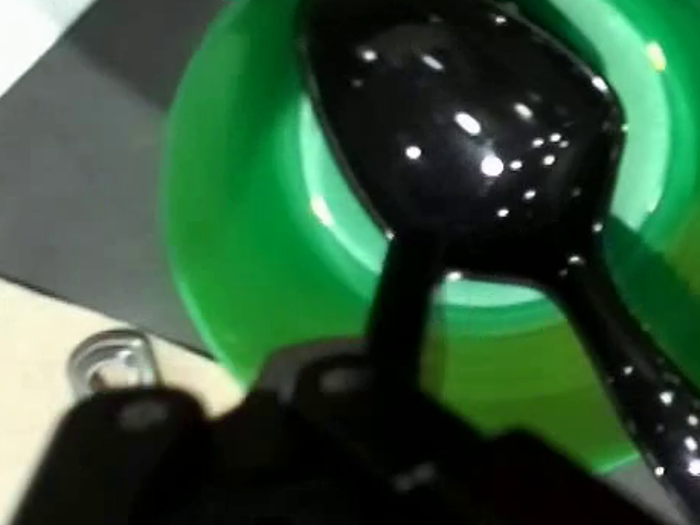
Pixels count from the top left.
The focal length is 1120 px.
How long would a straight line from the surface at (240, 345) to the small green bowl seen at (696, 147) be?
approximately 10.4 centimetres
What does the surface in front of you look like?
It is a pale, cream-coloured surface with a flat dark grey area on it.
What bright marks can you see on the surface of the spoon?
Its dark surface is dotted with many small white glints of reflected light.
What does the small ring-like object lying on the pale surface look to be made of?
Shiny, silvery metal
